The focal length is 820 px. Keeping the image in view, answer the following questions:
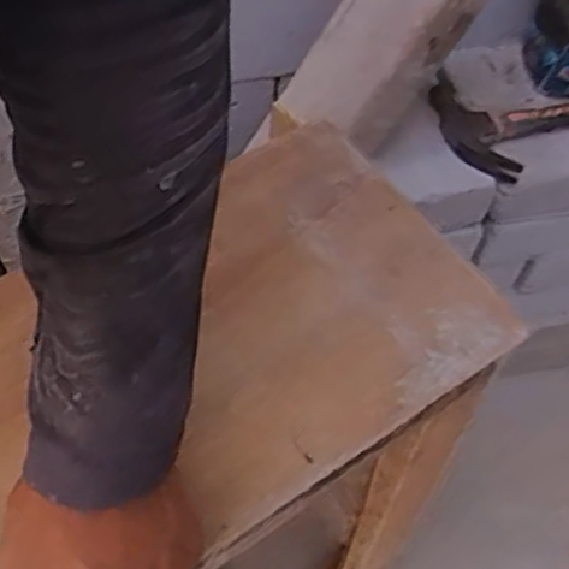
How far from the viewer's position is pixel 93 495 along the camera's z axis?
0.36 meters

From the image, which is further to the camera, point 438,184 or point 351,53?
point 438,184

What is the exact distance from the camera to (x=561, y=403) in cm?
114.8

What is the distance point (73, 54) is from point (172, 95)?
0.04 metres

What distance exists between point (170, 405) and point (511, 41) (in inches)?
28.05

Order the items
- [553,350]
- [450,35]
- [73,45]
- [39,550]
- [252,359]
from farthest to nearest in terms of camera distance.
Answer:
[553,350] → [450,35] → [252,359] → [39,550] → [73,45]

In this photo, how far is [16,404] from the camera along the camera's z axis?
1.522 ft

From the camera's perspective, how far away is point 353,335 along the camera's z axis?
0.51 m

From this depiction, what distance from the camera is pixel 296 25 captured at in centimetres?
83.4

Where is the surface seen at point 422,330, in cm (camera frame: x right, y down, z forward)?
(8.4, 2.7, 51.6)

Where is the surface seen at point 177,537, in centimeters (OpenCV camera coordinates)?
(-5.1, 11.7, 39.1)

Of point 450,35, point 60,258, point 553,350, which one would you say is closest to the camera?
point 60,258

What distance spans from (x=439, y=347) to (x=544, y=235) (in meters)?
0.43

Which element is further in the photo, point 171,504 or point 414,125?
point 414,125

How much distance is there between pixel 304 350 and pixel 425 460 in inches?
6.08

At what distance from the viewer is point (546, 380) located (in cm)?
115.5

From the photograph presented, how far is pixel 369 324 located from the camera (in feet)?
1.70

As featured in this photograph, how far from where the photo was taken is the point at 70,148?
296 mm

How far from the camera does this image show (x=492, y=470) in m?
1.12

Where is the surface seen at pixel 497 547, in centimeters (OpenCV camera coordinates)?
(26.1, 32.4, 107.5)

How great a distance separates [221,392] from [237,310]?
5.6 centimetres

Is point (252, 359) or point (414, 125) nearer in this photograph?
point (252, 359)

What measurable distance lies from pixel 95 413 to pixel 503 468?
34.42 inches
